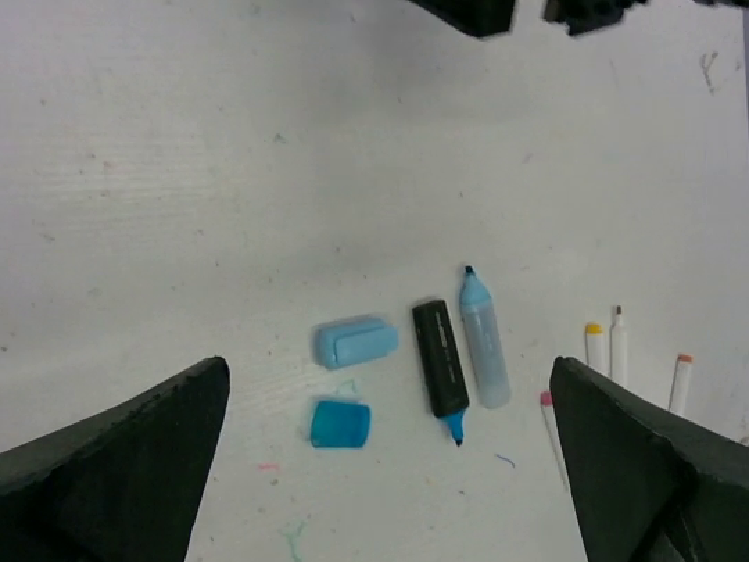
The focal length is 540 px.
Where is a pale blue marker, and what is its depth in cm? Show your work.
Pixel: (476, 301)
Opposite edges: (468, 266), (497, 406)
Size in the image = √((497 − 468)² + (406 − 266)²) = 143 px
Actual size ≈ 10.2 cm
Distance = focal length × actual size ÷ size in the image = 540 × 10.2 ÷ 143 = 38.5 cm
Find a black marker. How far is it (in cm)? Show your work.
Pixel: (444, 382)
Opposite edges: (424, 377), (460, 369)
Size in the image = √((460 − 424)² + (377 − 369)²) = 37 px
Actual size ≈ 2.5 cm
Distance = focal length × actual size ÷ size in the image = 540 × 2.5 ÷ 37 = 36.5 cm
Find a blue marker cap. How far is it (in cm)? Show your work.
Pixel: (340, 426)
Opposite edges: (312, 423), (369, 423)
Size in the image = 369 − 312 = 57 px
Actual size ≈ 3.3 cm
Distance = focal length × actual size ÷ size in the image = 540 × 3.3 ÷ 57 = 31.3 cm
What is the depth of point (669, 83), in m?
0.527
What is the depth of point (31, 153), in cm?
22.9
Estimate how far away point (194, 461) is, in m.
0.124
